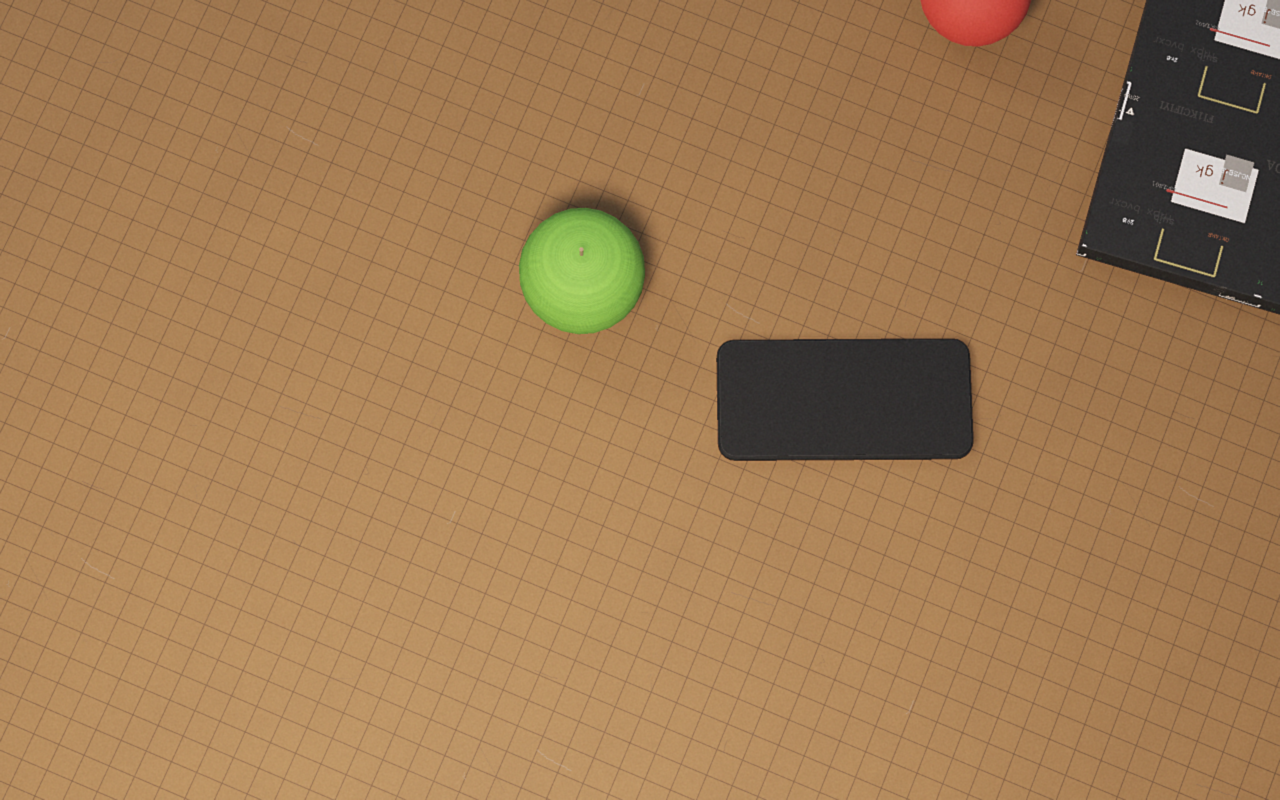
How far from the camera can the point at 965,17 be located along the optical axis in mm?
1679

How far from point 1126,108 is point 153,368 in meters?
0.64

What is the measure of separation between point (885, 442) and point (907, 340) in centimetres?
6.7

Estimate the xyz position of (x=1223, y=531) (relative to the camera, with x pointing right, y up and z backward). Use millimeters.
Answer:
(362, -82, -1657)

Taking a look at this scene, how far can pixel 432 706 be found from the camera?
63.93 inches

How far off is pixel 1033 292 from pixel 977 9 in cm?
18.1

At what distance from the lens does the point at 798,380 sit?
1668 mm

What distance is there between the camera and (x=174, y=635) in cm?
163.2

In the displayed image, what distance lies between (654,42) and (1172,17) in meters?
0.33

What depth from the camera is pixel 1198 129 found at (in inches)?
66.87

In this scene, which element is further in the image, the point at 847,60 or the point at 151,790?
the point at 847,60

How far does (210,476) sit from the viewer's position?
1656mm

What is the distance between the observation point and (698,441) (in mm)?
1666

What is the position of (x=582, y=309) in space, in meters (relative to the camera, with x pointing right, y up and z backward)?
(-0.035, 0.055, -1.624)

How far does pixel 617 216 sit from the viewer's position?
170.0 centimetres

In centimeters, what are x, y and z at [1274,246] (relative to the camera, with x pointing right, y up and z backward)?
(39.9, 9.7, -168.1)

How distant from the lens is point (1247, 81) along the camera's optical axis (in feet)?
5.60

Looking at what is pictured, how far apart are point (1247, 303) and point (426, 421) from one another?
52.3cm

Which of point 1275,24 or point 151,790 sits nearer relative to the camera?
point 151,790

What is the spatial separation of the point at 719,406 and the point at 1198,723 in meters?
0.35
